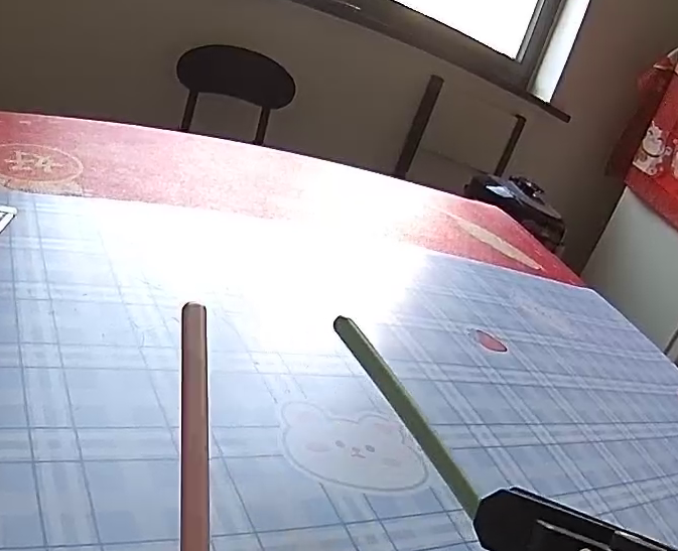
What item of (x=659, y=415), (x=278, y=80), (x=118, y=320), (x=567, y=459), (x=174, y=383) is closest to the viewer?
(x=174, y=383)

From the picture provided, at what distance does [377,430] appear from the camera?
264 millimetres

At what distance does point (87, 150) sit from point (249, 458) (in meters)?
0.336

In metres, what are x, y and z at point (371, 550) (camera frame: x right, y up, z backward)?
(0.014, -0.092, -0.197)

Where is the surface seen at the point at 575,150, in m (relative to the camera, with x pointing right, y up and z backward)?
(0.777, 0.432, -1.901)

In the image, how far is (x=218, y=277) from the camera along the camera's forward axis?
33.5 cm

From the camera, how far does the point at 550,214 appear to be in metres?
1.420

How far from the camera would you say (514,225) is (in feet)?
2.599

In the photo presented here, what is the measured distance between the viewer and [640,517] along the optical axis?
295 millimetres

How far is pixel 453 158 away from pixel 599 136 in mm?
600

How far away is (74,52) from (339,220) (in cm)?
89.4

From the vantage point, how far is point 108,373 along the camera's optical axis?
0.225 m

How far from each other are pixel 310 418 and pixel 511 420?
13.0 centimetres

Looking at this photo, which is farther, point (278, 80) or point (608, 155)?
point (608, 155)

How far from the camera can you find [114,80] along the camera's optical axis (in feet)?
3.889

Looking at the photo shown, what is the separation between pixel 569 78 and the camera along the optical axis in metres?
1.769

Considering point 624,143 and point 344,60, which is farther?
point 624,143
